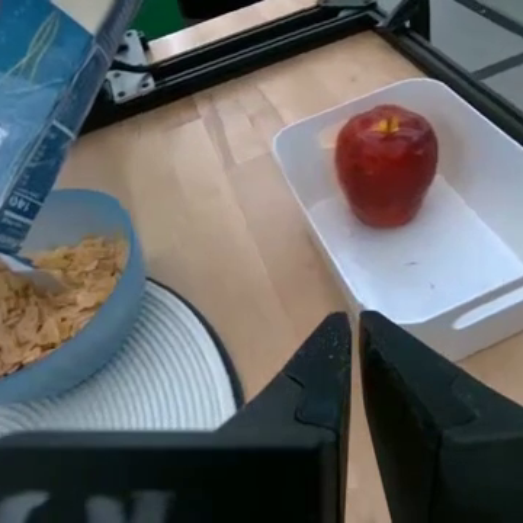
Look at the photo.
is it lined up with the red apple at (387, 140) within 30mm or not
Return a boolean.
Answer:
false
The red apple at (387, 140): still ahead of the fingertips after they advance 110mm in the direction they face? Return a boolean.
Answer:
true
